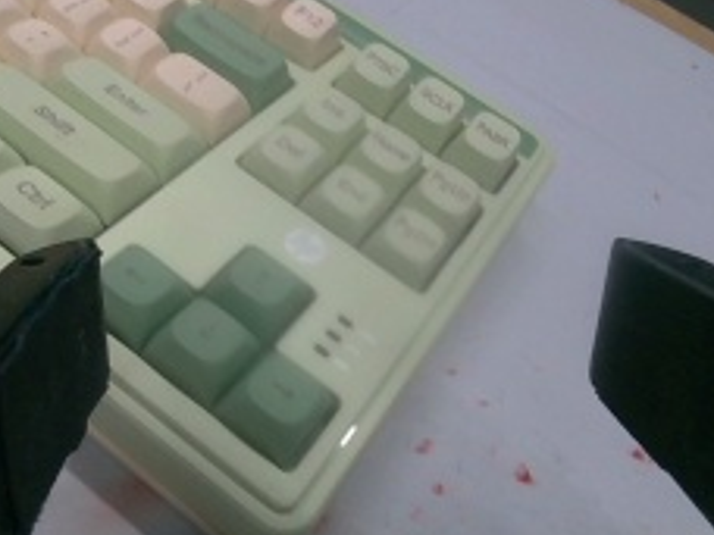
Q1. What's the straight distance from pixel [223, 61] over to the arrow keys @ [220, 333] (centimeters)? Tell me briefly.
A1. Between pixel [223, 61] and the arrow keys @ [220, 333], the distance is 8.5 centimeters.

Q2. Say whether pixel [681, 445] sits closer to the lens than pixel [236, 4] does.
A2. Yes

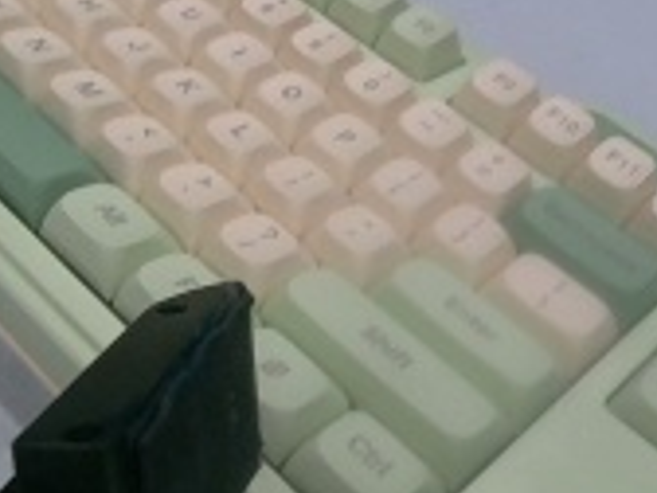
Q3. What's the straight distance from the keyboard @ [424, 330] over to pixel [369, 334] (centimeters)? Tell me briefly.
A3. Between the keyboard @ [424, 330] and pixel [369, 334], the distance is 1.2 centimeters.

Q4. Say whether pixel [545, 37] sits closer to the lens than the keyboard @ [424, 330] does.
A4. No

